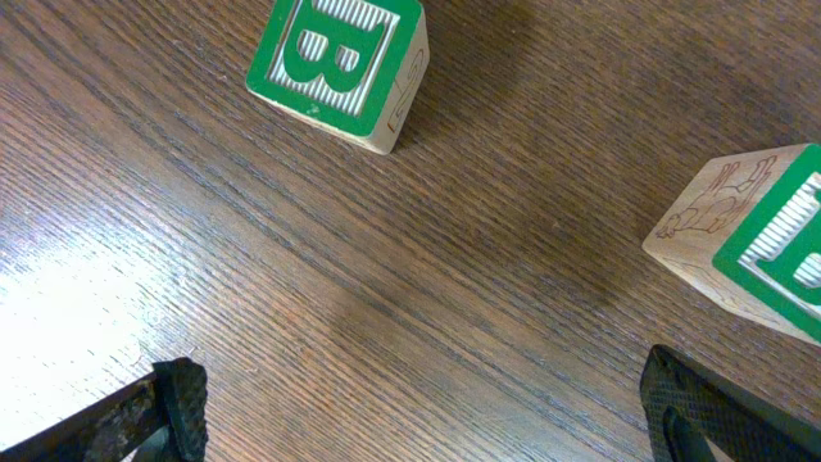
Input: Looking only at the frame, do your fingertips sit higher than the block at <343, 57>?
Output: No.
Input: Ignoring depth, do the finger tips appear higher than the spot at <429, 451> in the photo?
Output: Yes.
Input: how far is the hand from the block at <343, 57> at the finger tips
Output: ~72 mm.
